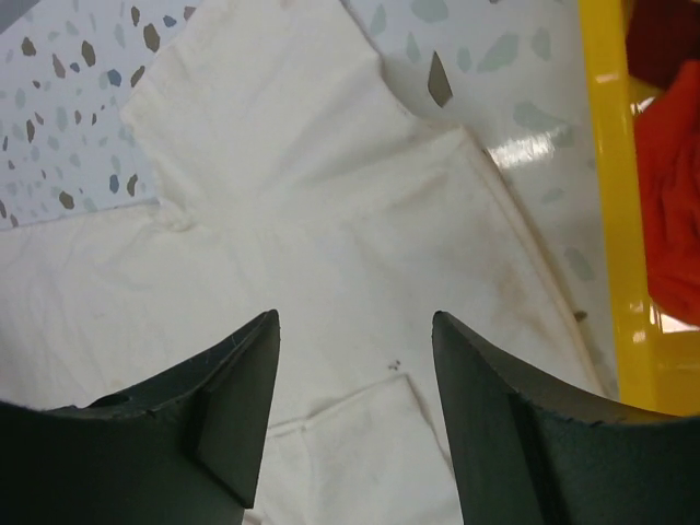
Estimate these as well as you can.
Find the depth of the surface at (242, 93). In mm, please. 275mm.
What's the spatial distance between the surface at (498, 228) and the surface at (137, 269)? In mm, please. 293mm.
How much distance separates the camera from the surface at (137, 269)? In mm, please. 360mm.
